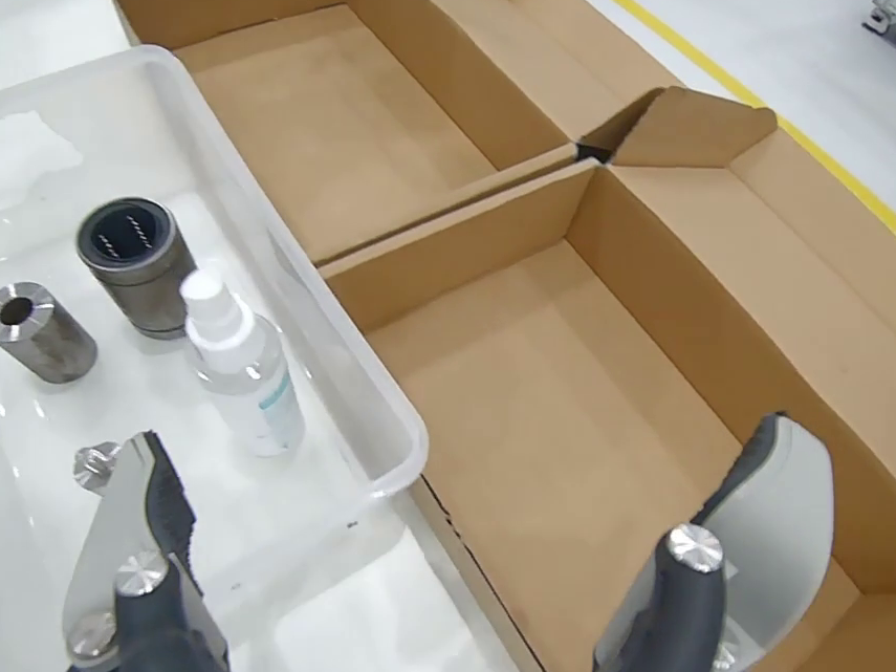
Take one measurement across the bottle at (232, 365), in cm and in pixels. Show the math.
Actual size ≈ 3.6 cm
Edge pixels: (197, 376), (283, 351)
Size in pixels = √((283 − 197)² + (376 − 351)²) = 90 px
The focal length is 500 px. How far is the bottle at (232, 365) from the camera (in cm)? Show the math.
Distance from the camera = focal length × actual size / size in pixels = 500 × 3.6 / 90 = 20.0 cm
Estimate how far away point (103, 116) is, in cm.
29.4
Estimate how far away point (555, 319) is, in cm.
35.2
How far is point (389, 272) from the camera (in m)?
0.296
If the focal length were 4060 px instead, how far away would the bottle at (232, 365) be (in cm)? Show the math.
Distance from the camera = focal length × actual size / size in pixels = 4060 × 3.6 / 90 = 162.4 cm
